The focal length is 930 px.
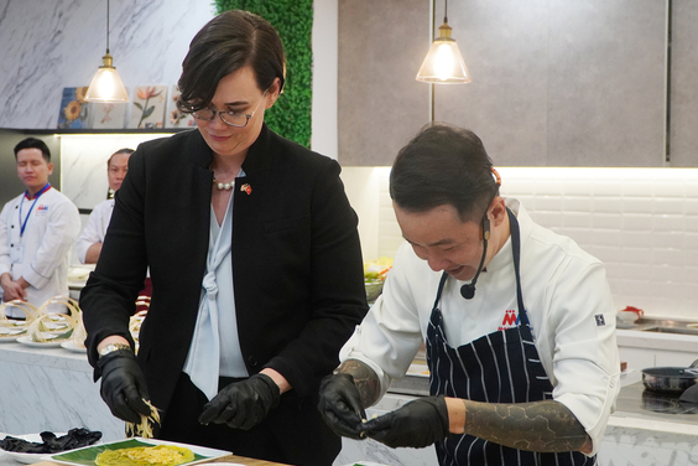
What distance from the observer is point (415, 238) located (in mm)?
1598

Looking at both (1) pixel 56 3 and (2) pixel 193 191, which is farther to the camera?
(1) pixel 56 3

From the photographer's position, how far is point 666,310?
5092 millimetres

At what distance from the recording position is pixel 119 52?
665cm

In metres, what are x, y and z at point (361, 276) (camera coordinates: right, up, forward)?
(0.03, -0.10, 2.09)

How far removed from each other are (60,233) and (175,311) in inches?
162

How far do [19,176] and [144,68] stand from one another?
45.8 inches

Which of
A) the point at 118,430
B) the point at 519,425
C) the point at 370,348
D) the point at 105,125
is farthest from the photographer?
the point at 105,125

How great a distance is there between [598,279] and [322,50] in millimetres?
4237

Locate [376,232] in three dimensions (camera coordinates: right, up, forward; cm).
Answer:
(18, 0, 615)

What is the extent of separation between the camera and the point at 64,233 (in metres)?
5.84

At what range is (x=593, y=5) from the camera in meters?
4.95

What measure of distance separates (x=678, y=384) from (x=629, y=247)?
7.72 ft

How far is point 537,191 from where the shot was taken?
5473 mm

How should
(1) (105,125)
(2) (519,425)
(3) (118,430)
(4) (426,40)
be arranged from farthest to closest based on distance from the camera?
(1) (105,125) → (4) (426,40) → (3) (118,430) → (2) (519,425)

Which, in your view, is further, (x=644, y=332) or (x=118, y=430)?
(x=644, y=332)

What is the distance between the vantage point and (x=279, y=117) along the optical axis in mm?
5567

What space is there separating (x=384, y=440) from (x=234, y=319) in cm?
54

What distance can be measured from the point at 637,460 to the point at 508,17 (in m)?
3.19

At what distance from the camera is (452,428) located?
1551 mm

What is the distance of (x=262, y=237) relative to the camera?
6.48 ft

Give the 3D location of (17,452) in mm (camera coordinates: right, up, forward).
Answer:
(-729, -484, 2022)
